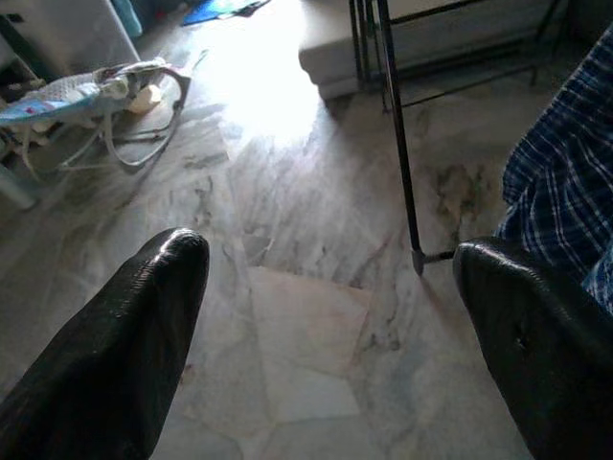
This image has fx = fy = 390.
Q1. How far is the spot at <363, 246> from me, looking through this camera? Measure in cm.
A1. It's roughly 92 cm from the lens.

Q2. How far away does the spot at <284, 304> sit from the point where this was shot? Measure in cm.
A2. Its depth is about 88 cm.

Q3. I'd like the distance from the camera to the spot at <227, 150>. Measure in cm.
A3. It's about 132 cm away.

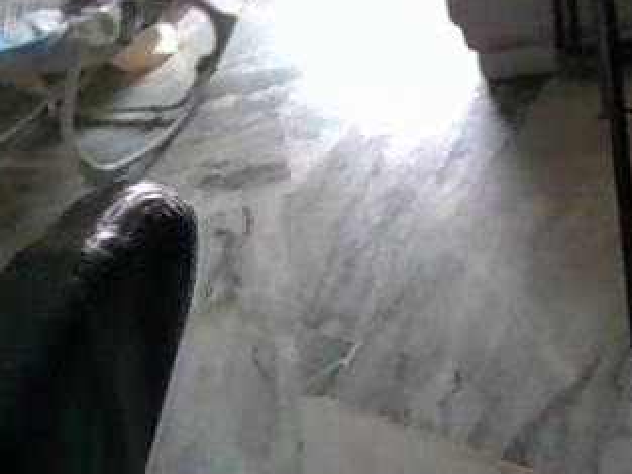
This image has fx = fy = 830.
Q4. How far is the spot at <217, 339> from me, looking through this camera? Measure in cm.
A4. It's roughly 115 cm from the lens.

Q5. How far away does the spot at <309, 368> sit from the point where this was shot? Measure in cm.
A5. Its depth is about 106 cm.

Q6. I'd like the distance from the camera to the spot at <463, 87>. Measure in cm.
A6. It's about 146 cm away.

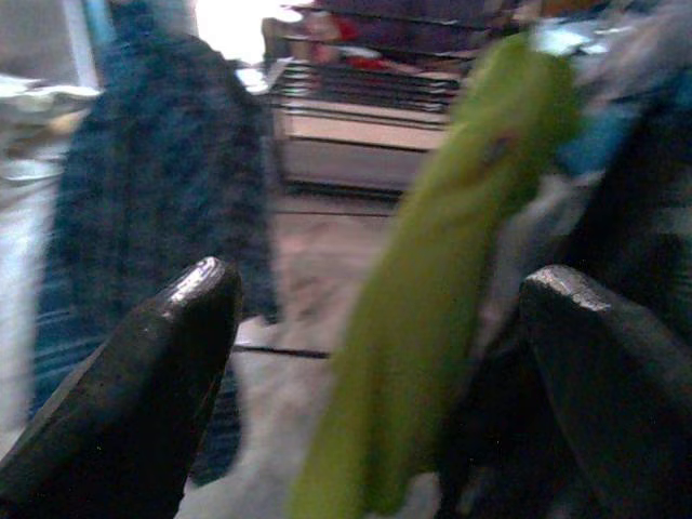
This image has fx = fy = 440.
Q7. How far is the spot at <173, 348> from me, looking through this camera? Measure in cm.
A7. It's roughly 7 cm from the lens.

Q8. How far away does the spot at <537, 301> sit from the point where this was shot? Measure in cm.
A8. Its depth is about 9 cm.

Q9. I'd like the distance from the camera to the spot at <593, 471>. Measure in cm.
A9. It's about 8 cm away.

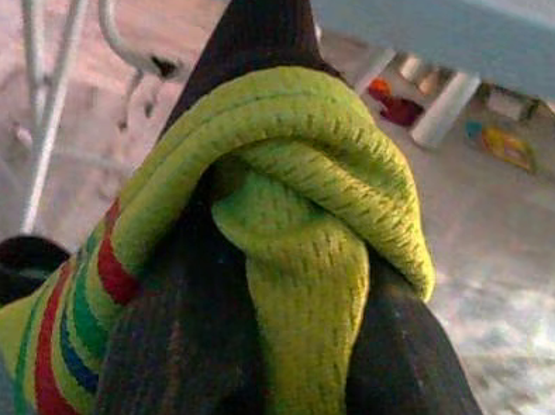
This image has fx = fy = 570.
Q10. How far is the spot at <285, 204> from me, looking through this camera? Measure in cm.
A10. It's roughly 6 cm from the lens.

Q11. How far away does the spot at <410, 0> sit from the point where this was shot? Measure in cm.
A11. Its depth is about 29 cm.

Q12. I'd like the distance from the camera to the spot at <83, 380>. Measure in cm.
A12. It's about 8 cm away.

